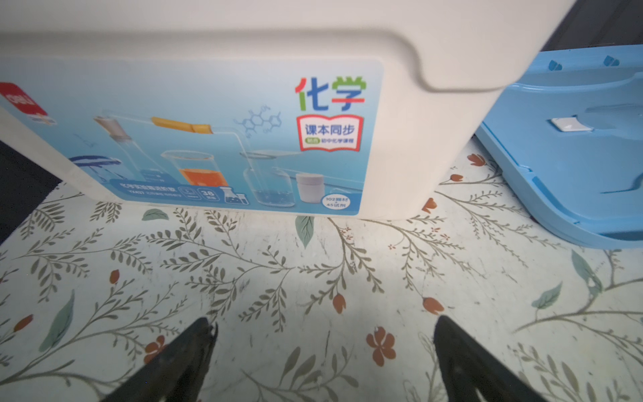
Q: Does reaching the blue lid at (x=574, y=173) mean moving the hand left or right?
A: right
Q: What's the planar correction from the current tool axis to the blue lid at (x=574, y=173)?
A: 8.3 in to the right, 0.9 in up
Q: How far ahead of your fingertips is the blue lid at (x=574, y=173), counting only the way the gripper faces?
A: 4.4 in
